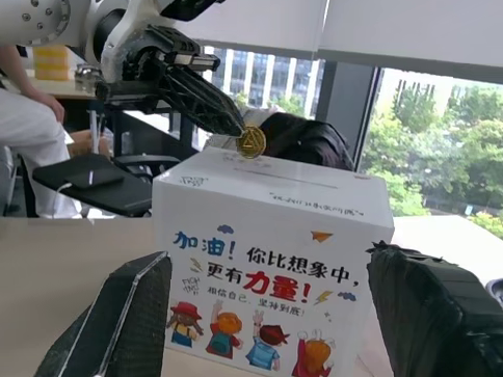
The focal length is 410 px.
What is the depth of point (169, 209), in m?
0.31
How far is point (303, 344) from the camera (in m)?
0.31
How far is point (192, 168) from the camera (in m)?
0.34
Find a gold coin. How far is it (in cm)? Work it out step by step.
Pixel: (252, 145)
Edge pixels: (251, 126), (251, 158)
Apparent size = 158 − 126 = 32 px
Actual size ≈ 2.7 cm
Depth = focal length × actual size / apparent size = 410 × 2.7 / 32 = 34.6 cm
